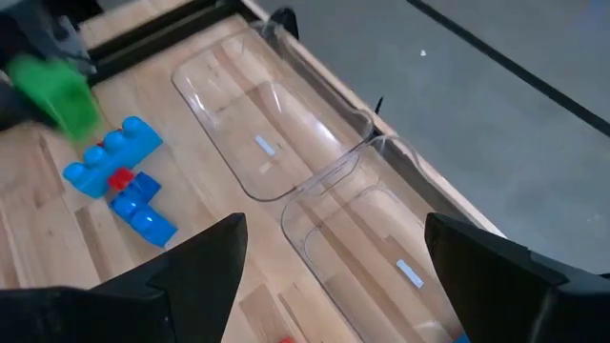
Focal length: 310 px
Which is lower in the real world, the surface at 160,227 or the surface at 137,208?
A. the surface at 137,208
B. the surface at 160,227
B
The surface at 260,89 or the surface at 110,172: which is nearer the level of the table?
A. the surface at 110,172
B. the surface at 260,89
B
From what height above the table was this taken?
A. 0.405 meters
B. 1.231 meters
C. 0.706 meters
A
